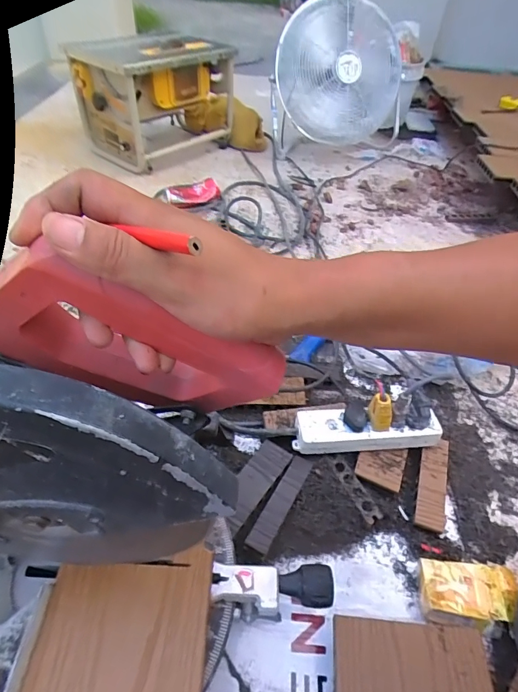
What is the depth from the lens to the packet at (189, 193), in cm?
105.1
